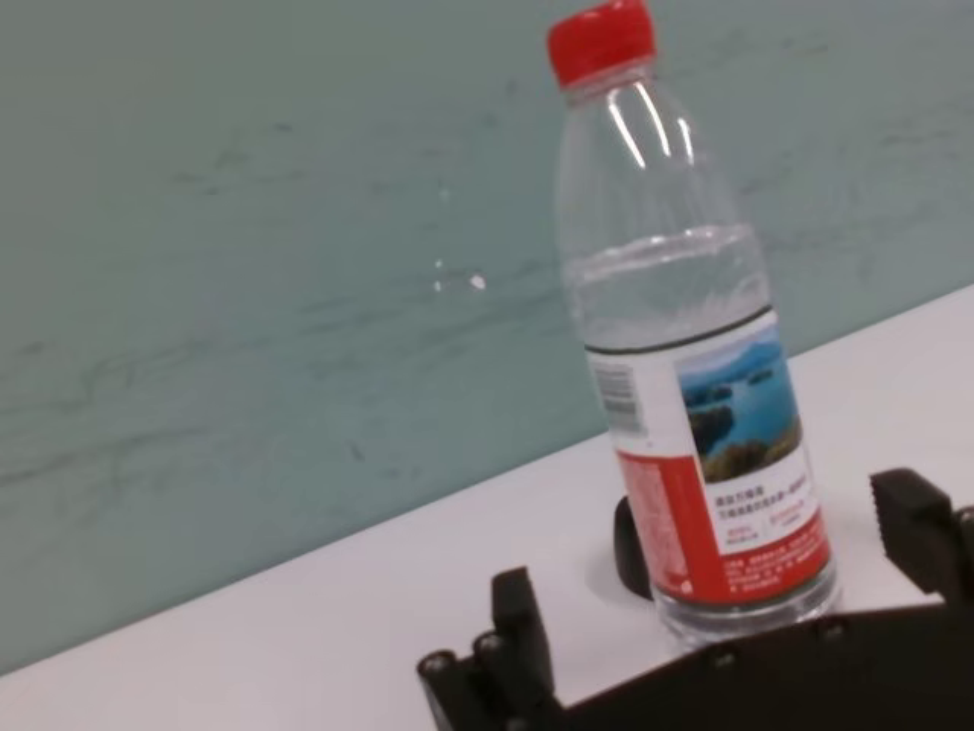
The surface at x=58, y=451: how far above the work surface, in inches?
4.2 inches
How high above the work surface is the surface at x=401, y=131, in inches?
8.8 inches
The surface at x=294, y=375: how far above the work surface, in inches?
4.1 inches
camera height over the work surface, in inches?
7.8 inches
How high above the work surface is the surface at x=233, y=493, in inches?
2.0 inches
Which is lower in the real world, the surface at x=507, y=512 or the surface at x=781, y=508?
the surface at x=507, y=512
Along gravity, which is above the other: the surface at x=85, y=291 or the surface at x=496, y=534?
the surface at x=85, y=291
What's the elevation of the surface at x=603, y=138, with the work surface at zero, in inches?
7.6 inches
